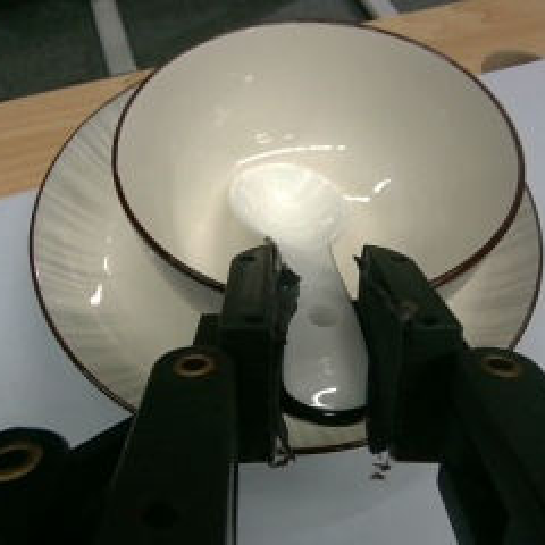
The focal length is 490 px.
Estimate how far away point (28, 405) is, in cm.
16.9
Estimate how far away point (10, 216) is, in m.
0.213
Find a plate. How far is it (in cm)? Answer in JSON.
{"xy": [123, 305], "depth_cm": 17.5}
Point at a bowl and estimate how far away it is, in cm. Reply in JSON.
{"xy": [334, 101], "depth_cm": 18.0}
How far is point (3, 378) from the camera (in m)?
0.174
